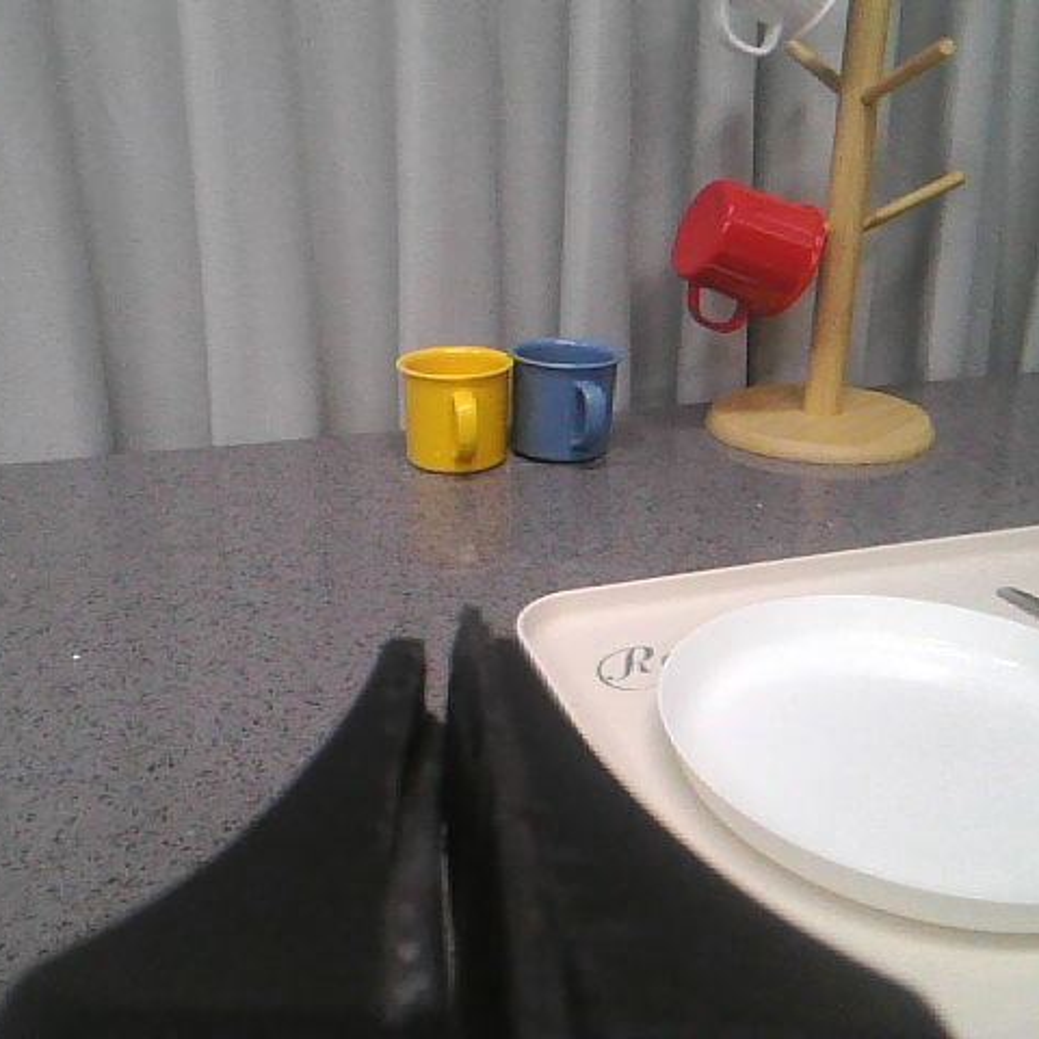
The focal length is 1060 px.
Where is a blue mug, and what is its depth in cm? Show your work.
Position in the image: (563, 377)
Opposite edges: (514, 399), (611, 399)
Size in the image = 611 - 514 = 97 px
Physical size ≈ 6.7 cm
Distance from the camera = focal length * physical size / size in the image = 1060 * 6.7 / 97 = 73.2 cm
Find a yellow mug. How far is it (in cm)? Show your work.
Position in the image: (457, 384)
Opposite edges: (405, 409), (507, 409)
Size in the image = 507 - 405 = 102 px
Physical size ≈ 6.7 cm
Distance from the camera = focal length * physical size / size in the image = 1060 * 6.7 / 102 = 69.6 cm
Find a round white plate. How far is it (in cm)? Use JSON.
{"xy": [934, 758], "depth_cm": 39.2}
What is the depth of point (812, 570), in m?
0.533
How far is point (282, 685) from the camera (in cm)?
45.7
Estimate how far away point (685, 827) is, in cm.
36.2
